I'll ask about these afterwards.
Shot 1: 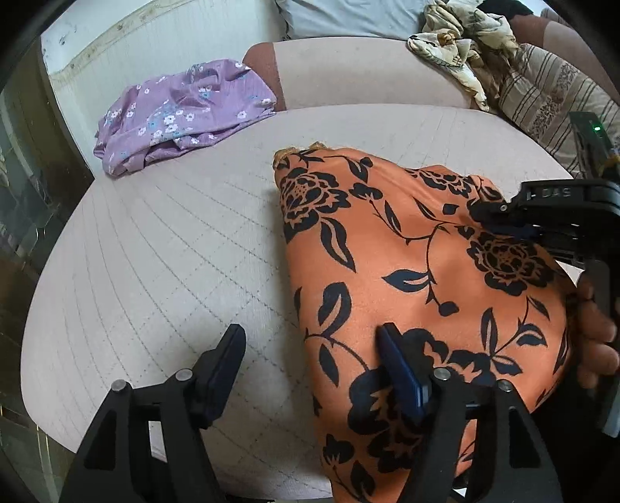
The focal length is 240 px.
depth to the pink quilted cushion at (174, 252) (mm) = 231
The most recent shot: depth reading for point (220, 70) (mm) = 411
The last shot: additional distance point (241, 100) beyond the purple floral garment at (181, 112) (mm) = 83
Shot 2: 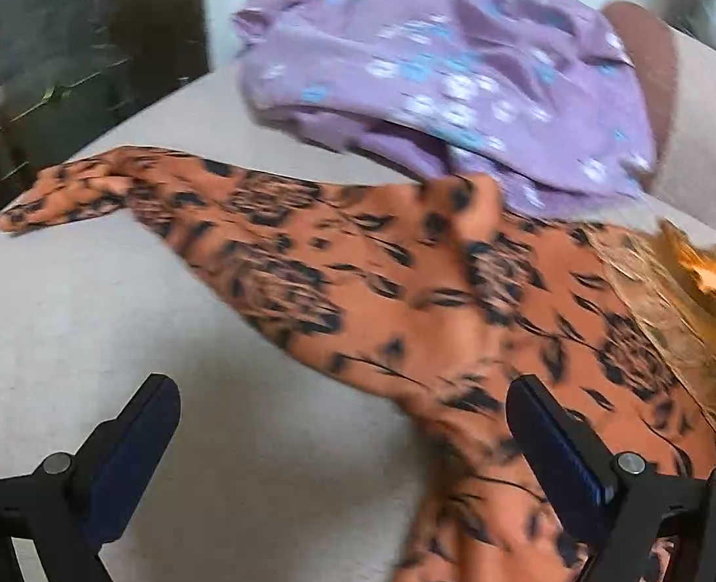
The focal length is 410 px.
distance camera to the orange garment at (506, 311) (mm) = 219
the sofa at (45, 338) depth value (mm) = 207
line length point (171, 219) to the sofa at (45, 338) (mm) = 124
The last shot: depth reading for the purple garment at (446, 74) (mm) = 305
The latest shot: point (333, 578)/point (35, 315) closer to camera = point (333, 578)
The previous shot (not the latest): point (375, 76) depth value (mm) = 481
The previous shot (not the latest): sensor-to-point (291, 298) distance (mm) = 189
